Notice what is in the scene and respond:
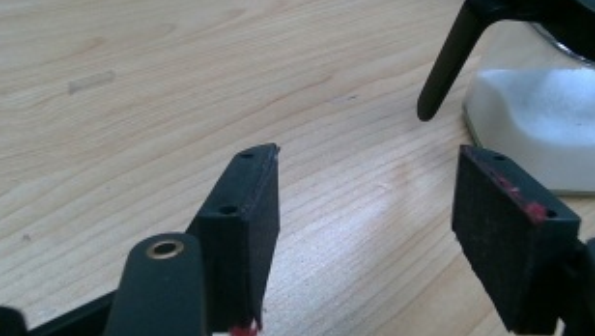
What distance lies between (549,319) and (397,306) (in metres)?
0.071

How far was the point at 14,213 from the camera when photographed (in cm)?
15.4

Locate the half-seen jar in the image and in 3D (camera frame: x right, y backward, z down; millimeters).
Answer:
[573, 130], at (111, -160, -15)

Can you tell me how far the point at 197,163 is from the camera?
179 mm

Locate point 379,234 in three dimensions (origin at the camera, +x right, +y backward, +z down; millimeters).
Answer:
(32, -160, 25)

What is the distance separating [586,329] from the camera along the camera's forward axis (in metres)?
0.062

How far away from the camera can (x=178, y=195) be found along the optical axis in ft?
0.543

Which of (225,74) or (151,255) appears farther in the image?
(225,74)

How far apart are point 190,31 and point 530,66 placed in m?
0.189

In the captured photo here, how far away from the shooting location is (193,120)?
19.8 cm

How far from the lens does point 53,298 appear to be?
134 millimetres

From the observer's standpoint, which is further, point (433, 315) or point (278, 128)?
point (278, 128)

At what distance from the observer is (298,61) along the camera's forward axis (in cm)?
24.4

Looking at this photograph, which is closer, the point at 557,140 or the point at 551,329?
the point at 551,329

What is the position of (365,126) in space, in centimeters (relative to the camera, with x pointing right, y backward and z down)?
(3.4, -20.7, -2.1)

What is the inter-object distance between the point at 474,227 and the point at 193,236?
5.9 cm

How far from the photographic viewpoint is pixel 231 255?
7.4 centimetres

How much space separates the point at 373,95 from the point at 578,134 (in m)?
0.101
